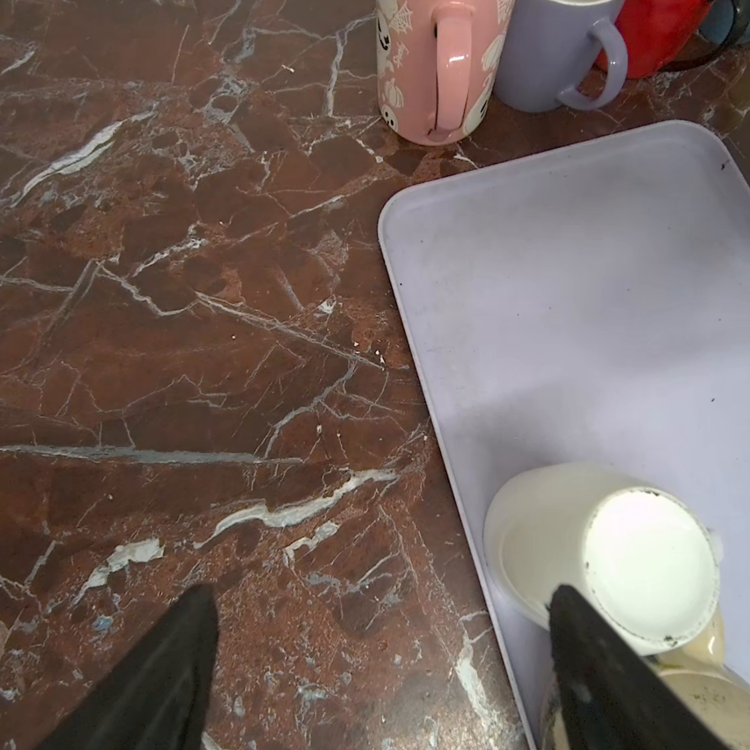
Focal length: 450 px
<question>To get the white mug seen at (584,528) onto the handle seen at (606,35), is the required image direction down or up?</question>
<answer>up</answer>
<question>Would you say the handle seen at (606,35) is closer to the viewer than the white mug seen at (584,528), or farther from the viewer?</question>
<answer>farther</answer>
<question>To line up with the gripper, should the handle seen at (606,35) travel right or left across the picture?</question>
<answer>left</answer>
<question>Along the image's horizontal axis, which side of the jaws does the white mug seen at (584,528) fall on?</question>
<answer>right</answer>
